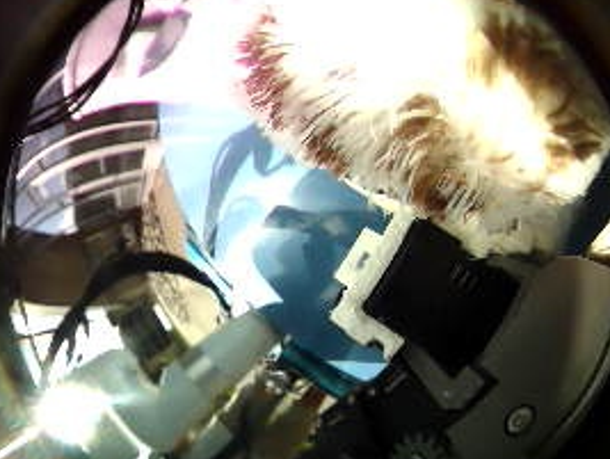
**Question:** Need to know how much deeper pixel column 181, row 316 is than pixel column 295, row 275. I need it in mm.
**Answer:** With pixel column 295, row 275 set to zero depth, pixel column 181, row 316 sits at 4431 mm.

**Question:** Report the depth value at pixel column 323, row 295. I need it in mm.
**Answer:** Looking through the camera, pixel column 323, row 295 is about 142 mm away.

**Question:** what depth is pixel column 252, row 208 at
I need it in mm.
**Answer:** The depth of pixel column 252, row 208 is 157 mm.

